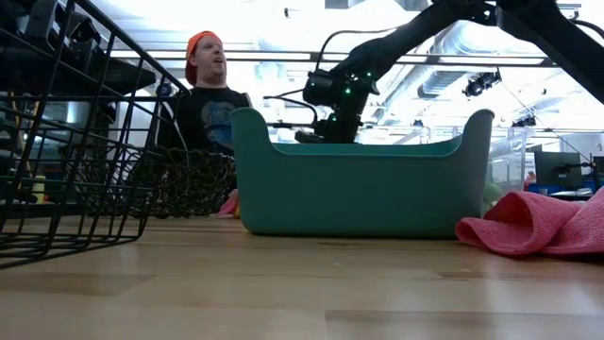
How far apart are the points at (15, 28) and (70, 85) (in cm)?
8.8
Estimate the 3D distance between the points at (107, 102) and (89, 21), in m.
0.108
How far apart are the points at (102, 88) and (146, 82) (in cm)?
5.1
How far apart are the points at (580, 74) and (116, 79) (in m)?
0.619
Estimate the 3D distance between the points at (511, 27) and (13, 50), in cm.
68.7
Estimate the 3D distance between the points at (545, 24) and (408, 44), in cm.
19.6
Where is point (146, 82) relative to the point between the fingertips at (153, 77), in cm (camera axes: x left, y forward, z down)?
0.6, -0.5, 0.8
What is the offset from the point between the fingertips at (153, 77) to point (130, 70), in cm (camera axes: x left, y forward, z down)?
2.2, -1.4, -0.5
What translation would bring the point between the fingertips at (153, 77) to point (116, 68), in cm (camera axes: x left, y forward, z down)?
3.7, -2.0, -0.6
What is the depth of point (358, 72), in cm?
57.7
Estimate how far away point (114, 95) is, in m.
0.404
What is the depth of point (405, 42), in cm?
54.8
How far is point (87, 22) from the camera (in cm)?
40.6
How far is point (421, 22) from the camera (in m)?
0.535
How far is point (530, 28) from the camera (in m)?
0.451
